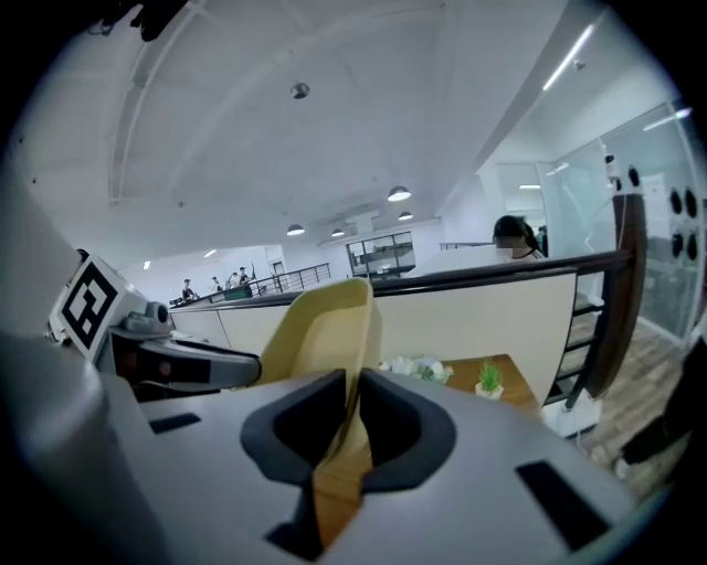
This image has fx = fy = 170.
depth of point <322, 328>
Approximately 18.9 centimeters.
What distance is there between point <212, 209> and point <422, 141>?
Approximately 487.5 centimeters.
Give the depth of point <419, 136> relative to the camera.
Approximately 255.0 centimeters.
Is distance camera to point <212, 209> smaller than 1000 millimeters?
No.
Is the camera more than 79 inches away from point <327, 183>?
Yes.
